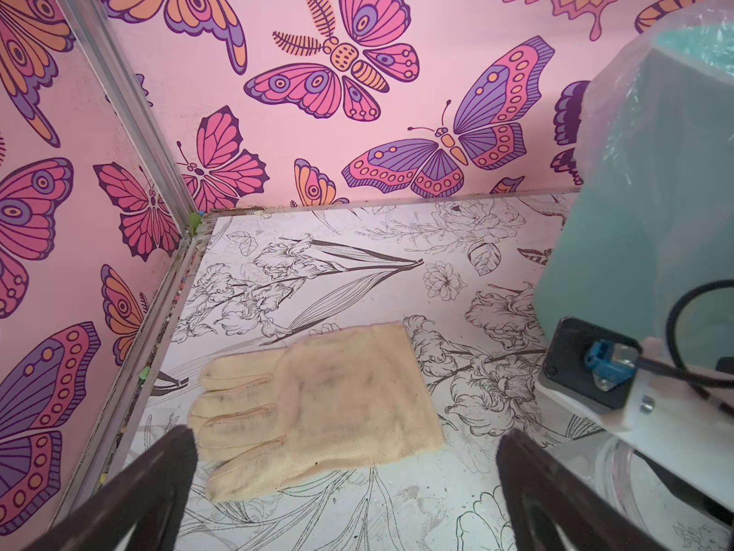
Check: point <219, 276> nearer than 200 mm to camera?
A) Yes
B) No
B
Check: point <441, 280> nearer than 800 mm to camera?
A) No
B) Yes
B
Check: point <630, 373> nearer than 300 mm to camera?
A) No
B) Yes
B
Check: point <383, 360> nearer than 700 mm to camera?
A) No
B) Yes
B
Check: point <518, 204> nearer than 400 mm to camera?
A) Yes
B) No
B
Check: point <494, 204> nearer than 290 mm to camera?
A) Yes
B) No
B
